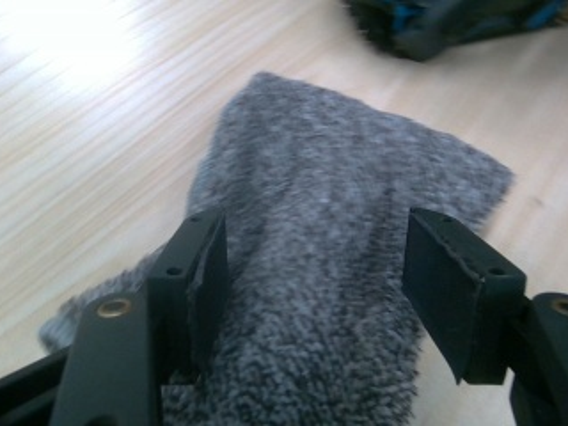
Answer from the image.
estimated 3D distance, the surface at (142, 208) to the surface at (284, 205) - 6 cm
the cloth seen at (338, 205) observed depth - 12 cm
distance from camera to the surface at (284, 205) - 13 cm
